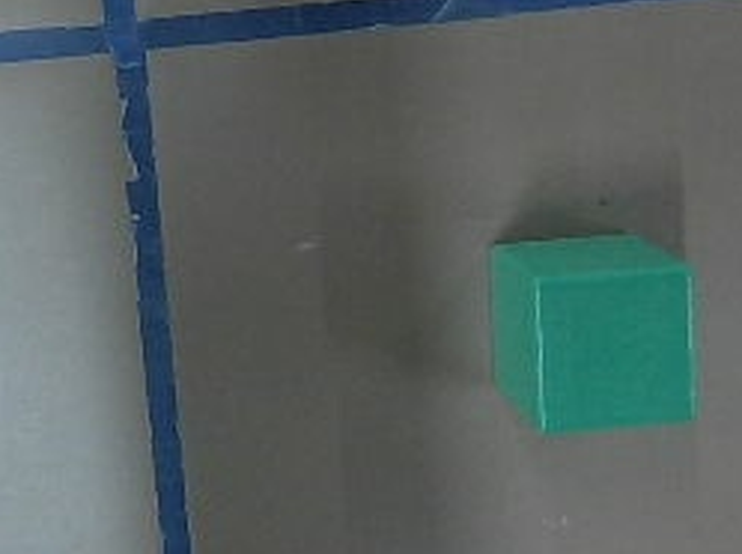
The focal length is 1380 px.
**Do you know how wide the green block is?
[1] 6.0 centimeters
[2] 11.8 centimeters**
[1] 6.0 centimeters

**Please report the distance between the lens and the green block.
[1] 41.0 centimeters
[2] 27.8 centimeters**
[1] 41.0 centimeters

